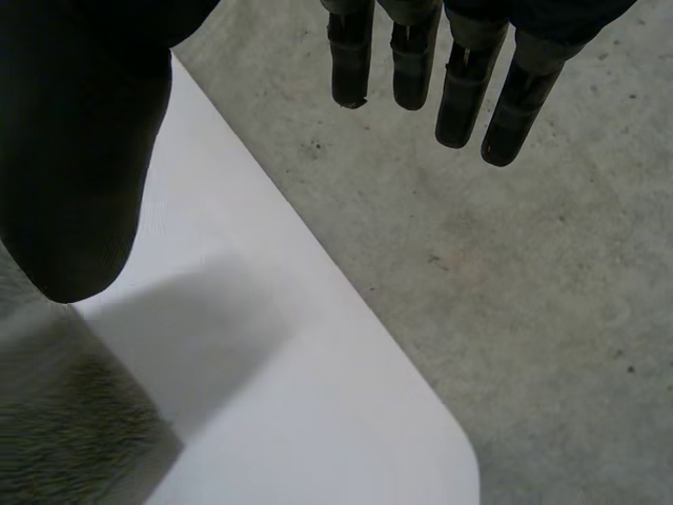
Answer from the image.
From the camera's point of view, is the point at x=509, y=390 more than 100cm away? Yes or no?
Answer: No.
Pick the farther one: the point at x=408, y=348 or the point at x=663, y=295.
Answer: The point at x=408, y=348.
Between the point at x=372, y=141 and the point at x=315, y=472, which is further from where the shot was taken?
Answer: The point at x=372, y=141.
Please report the distance between the lens and the point at x=217, y=388. A rough figure will do.
Answer: 26cm.
What's the distance to the point at x=544, y=402 from the camera position? A rough figure will do.
Answer: 51cm.
Distance of the point at x=315, y=472 relative to the point at x=544, y=402? A rough figure will do.
Answer: 35cm.
